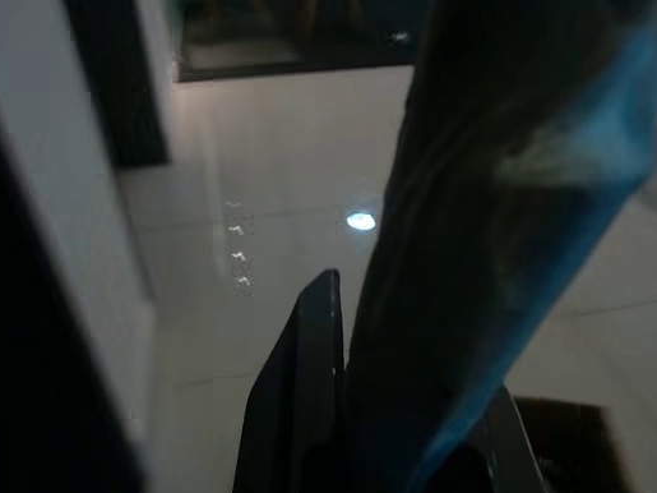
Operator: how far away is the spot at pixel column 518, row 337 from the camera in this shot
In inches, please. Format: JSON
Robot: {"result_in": 2.1}
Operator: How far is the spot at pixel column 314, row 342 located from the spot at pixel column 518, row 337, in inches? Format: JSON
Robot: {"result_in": 1.4}
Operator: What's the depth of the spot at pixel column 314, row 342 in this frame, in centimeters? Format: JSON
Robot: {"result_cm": 8.0}
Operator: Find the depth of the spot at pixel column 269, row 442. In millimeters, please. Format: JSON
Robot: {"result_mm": 67}
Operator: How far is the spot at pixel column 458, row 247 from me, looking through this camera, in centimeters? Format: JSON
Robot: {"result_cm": 4.9}
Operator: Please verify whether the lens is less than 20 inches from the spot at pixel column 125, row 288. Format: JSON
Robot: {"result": false}
